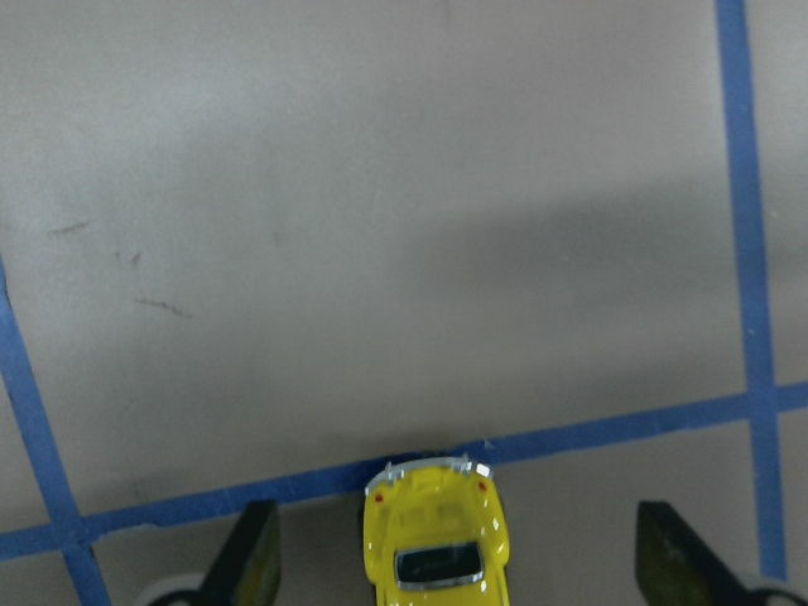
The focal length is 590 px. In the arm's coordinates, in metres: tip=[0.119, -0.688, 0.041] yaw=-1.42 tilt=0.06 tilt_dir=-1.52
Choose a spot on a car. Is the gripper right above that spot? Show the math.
Car: pixel (436, 543)
Where the gripper would land: (443, 481)
Offset right in the picture ≈ -0.004 m
Offset up in the picture ≈ -0.015 m
Picture right, in the arm's axes = (cos(yaw), sin(yaw)) = (cos(-1.42), sin(-1.42)) = (0.150, -0.989)
Picture up, in the arm's axes = (-sin(yaw), cos(yaw)) = (0.989, 0.150)
Move = offset right × picture right + offset up × picture up = -0.004 × (0.150, -0.989) + (-0.015) × (0.989, 0.150) = (-0.015, 0.002) m
Target = tip + move = (0.119, -0.688) + (-0.015, 0.002) = (0.104, -0.686) m
Distance to move = √((-0.015)² + 0.002²) = 0.015 m
Lined up (within 0.02 m)? 0.015 < 0.02, so yes
